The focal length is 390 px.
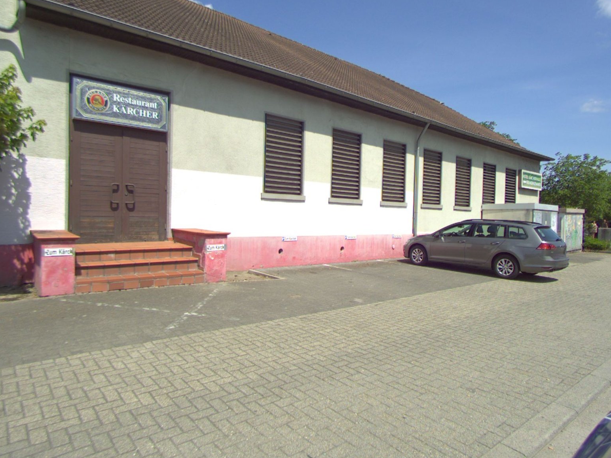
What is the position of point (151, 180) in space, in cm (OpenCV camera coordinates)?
(-333, -100, 845)

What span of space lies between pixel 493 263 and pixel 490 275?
0.37 m

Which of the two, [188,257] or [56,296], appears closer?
[56,296]

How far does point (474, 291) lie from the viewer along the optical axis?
317 inches

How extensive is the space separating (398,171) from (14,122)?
11.3m

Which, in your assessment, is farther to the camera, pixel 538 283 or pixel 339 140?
pixel 339 140

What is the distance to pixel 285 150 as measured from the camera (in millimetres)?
10679

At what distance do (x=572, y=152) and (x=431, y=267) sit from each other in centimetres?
2405

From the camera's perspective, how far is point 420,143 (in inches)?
570

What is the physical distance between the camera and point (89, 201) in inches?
303

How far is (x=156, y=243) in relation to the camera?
807cm

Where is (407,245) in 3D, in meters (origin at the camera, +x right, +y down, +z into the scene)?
(3.30, 0.52, 12.79)

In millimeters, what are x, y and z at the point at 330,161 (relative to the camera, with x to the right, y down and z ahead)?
(756, -1933, 11732)

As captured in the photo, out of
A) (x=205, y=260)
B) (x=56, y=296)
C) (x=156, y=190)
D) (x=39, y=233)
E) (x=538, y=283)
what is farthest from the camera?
(x=538, y=283)

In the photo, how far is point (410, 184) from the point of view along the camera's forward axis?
1439 cm

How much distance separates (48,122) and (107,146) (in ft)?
3.50

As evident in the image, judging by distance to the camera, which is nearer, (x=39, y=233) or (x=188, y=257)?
(x=39, y=233)

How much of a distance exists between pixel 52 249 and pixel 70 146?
251cm

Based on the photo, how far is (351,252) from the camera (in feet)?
40.7

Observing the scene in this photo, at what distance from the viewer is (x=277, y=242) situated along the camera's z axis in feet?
34.7

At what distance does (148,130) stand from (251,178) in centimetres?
271

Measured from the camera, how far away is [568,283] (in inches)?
375

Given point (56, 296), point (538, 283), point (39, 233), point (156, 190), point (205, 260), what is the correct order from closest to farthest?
point (56, 296) → point (39, 233) → point (205, 260) → point (156, 190) → point (538, 283)
